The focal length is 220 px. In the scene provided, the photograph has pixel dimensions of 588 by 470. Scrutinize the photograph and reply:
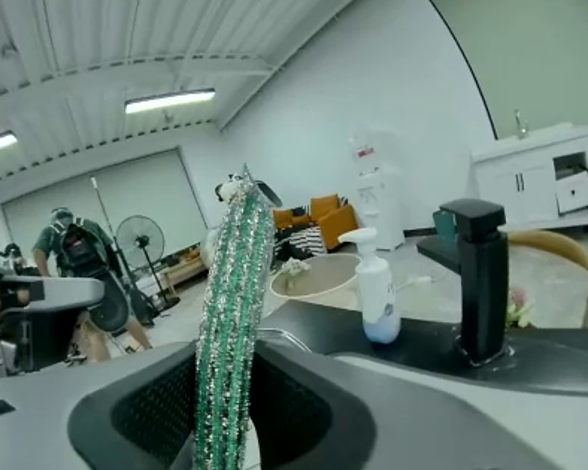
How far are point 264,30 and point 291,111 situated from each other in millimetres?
1233

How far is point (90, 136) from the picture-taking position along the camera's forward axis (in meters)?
2.331

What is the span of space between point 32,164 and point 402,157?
5276mm

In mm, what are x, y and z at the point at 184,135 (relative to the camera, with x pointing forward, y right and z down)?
(3845, -2087, -2024)

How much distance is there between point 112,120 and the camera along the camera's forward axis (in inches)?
91.89

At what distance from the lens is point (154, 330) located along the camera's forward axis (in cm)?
220.1

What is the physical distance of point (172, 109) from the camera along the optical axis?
2999 millimetres

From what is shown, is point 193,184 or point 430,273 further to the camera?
point 193,184

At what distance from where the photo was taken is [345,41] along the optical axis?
7.462ft

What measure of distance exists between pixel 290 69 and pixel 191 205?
2994 millimetres

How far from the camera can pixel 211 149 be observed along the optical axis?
4238 millimetres

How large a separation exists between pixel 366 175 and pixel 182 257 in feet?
10.776

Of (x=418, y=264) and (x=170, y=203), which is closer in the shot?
(x=418, y=264)

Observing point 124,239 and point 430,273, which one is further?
point 124,239

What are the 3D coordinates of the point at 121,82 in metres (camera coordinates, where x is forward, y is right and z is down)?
(1.572, -1.663, -1.612)

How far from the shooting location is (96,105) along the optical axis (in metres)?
1.838

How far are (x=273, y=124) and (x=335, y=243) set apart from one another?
219.0cm

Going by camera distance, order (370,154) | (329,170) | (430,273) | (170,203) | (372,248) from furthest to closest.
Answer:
(170,203)
(329,170)
(370,154)
(430,273)
(372,248)

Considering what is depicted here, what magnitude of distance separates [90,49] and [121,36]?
1.058 ft

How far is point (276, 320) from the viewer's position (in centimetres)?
49.7

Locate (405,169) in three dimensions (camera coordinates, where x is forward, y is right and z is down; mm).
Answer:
(2539, 1296, -729)

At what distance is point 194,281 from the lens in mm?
3846

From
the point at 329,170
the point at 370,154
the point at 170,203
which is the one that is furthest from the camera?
the point at 170,203
